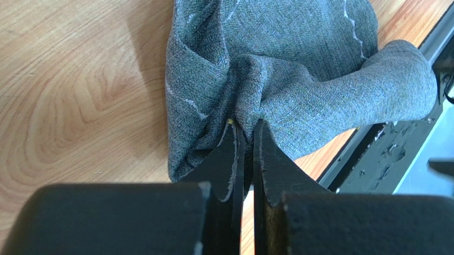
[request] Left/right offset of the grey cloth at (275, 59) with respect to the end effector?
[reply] 1.4 cm to the right
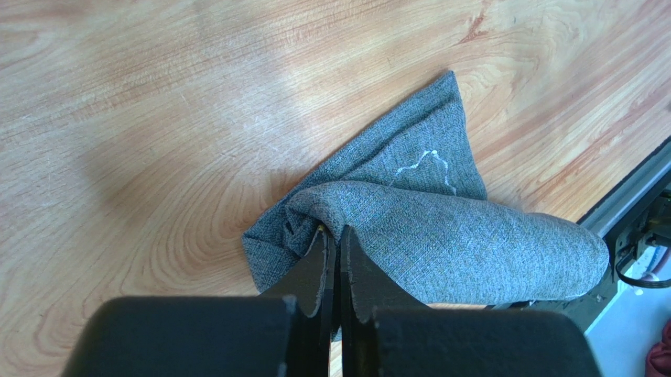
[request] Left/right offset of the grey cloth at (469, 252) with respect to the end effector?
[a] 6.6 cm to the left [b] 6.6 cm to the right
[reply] b
